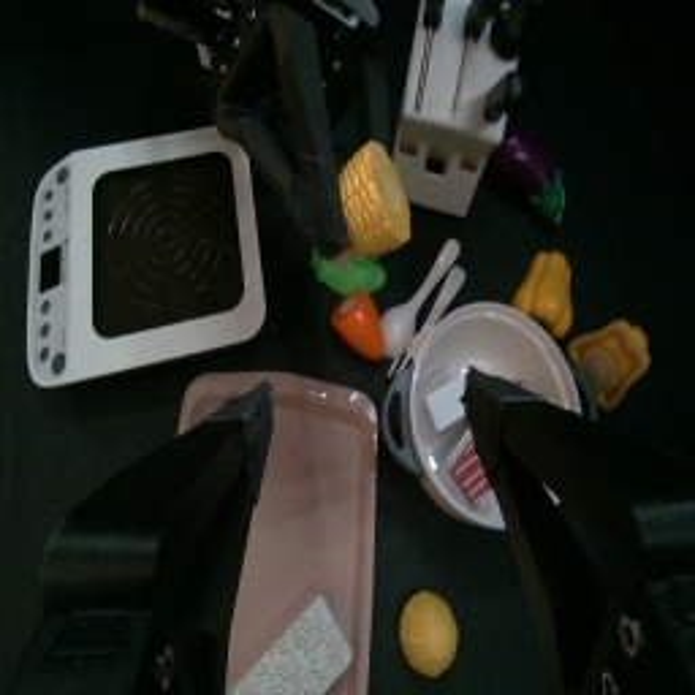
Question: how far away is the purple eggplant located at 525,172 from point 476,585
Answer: Straight line: 26.1 centimetres.

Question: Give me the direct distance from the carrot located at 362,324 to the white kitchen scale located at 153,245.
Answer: Around 16.8 centimetres, point to point.

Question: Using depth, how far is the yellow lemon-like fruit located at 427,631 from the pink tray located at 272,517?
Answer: I'd say 11.9 centimetres.

